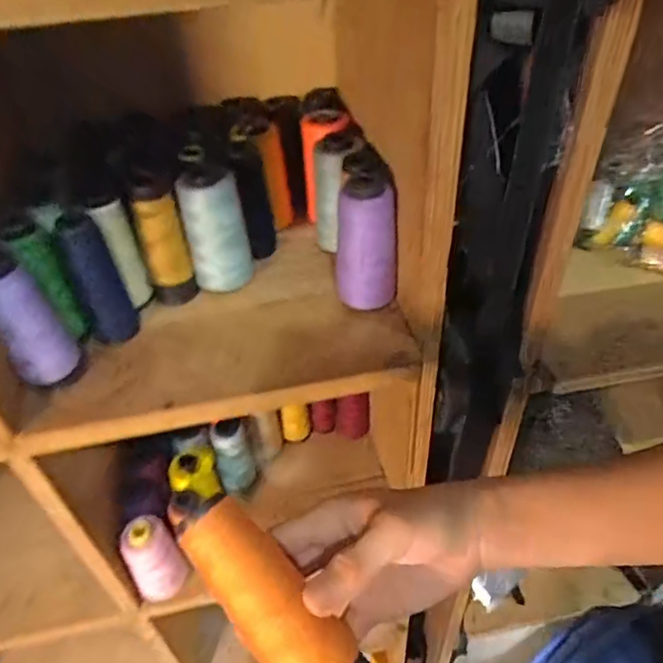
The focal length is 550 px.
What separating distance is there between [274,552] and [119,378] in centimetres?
24.6

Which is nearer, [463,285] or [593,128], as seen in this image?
[593,128]

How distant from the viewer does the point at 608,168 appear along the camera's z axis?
55.7 cm

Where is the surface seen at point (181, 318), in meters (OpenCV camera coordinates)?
(-0.139, -0.012, 0.504)

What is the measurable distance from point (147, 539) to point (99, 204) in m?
0.35

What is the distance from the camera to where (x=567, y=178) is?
39.4 cm

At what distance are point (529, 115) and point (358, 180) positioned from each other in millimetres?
139

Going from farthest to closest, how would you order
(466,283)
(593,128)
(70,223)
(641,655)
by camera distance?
1. (466,283)
2. (70,223)
3. (593,128)
4. (641,655)

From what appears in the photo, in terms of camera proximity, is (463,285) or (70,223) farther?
(463,285)

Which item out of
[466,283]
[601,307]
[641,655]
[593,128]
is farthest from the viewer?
[601,307]

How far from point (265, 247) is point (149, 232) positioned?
123 mm

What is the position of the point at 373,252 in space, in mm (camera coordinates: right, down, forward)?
(35, -64, 445)

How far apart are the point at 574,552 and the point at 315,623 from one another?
0.534ft

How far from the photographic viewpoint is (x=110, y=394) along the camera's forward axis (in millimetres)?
440

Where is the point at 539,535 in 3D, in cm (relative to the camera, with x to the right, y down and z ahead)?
(12.1, 11.8, 31.7)

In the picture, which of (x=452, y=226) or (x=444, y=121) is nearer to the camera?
(x=444, y=121)

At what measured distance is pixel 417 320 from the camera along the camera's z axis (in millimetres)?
477

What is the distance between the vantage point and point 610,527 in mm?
319

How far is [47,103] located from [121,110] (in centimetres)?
6.4

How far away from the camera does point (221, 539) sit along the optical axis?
258 millimetres

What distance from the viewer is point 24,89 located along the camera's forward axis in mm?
488

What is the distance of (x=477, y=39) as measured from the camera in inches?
12.42

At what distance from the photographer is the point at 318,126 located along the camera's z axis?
531 mm
